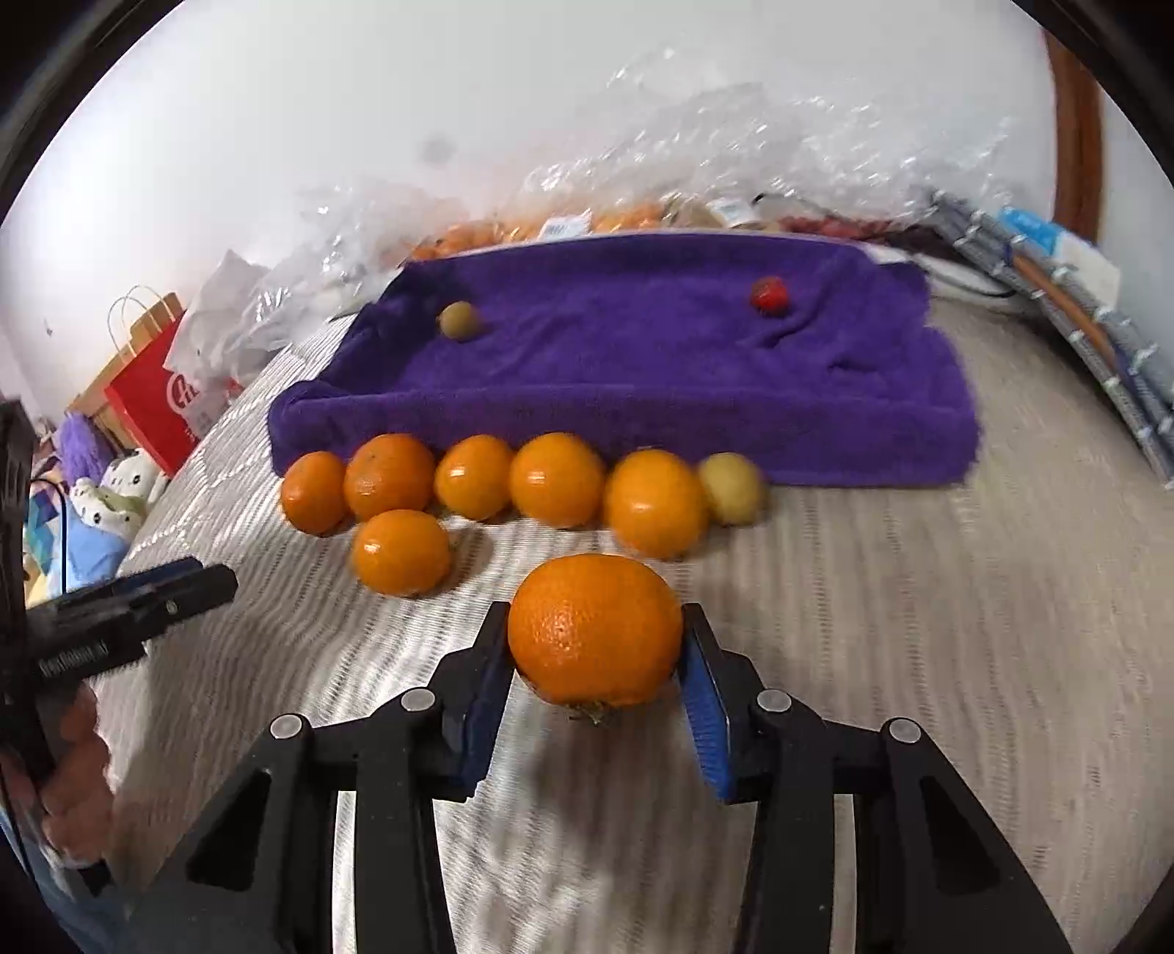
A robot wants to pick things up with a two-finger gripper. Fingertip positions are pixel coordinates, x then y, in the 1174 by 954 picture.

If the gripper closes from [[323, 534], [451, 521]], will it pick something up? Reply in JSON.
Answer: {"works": false, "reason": "slips"}

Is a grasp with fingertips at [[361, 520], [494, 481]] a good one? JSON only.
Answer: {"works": false, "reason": "misses"}

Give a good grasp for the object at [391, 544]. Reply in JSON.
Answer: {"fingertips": [[339, 597], [494, 534]]}

